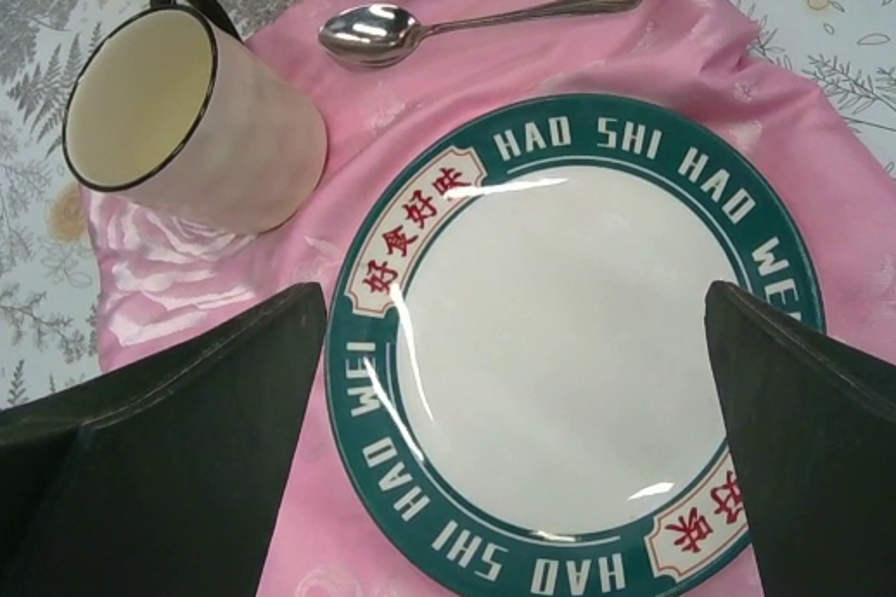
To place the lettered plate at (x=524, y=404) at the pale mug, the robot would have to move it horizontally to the left in the image.
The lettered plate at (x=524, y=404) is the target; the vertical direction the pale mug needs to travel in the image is down.
